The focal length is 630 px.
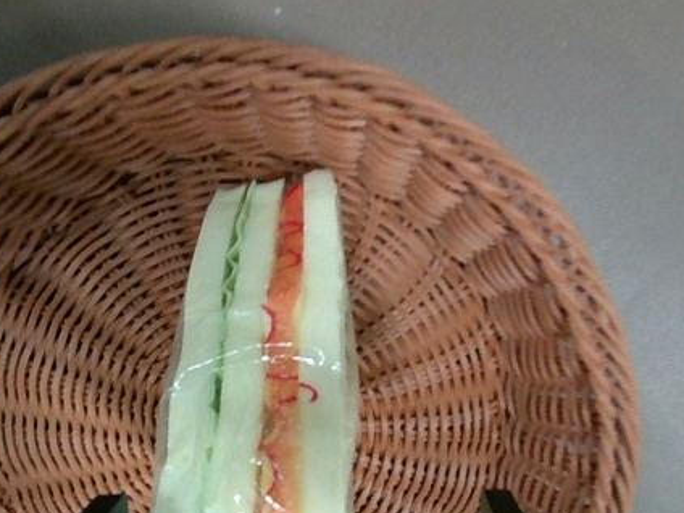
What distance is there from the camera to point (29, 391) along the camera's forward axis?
0.860ft

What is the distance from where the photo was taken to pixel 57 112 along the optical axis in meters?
0.21

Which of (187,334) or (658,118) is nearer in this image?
(187,334)

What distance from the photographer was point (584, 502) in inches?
8.84

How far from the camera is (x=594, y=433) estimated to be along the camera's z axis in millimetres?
218

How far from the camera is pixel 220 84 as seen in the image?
8.16 inches

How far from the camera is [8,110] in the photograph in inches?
8.24

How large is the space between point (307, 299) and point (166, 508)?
0.221 ft

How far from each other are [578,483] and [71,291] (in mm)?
209

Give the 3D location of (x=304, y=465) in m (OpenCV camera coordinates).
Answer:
(-0.010, 0.054, 0.162)

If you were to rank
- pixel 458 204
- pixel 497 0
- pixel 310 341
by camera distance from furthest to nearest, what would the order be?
pixel 497 0 → pixel 458 204 → pixel 310 341

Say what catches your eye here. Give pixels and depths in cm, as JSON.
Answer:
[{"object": "sandwich", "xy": [260, 413], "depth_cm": 17.1}]

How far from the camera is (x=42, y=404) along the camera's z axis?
0.26 m

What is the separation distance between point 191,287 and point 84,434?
0.340ft

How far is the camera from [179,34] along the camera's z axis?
25.5 cm

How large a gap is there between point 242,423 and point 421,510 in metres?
0.13

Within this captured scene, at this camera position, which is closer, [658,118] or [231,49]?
[231,49]

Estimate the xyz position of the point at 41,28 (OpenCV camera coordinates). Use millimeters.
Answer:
(-118, -90, 257)
